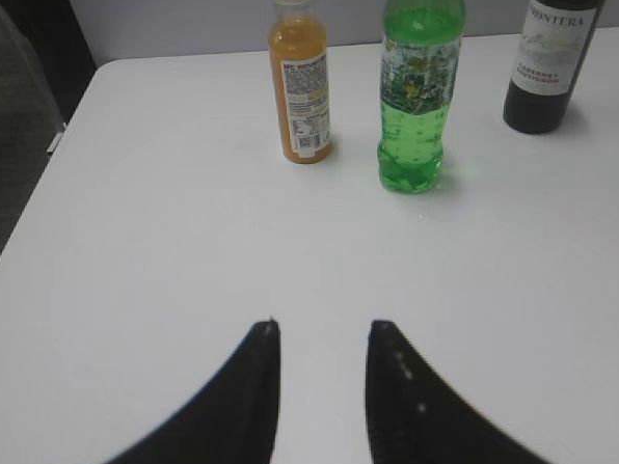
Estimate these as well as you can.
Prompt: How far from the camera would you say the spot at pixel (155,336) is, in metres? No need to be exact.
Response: Roughly 0.39 metres from the viewpoint.

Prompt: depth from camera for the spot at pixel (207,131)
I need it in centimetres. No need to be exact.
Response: The spot at pixel (207,131) sits about 56 centimetres away.

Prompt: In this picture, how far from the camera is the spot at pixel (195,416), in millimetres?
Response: Estimated at 78 millimetres.

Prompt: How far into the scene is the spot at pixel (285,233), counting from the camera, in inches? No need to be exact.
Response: It's 18 inches away.

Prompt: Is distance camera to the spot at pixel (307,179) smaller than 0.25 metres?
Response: No.

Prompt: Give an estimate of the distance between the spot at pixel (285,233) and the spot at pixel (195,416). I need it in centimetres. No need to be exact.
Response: About 38 centimetres, straight-line.

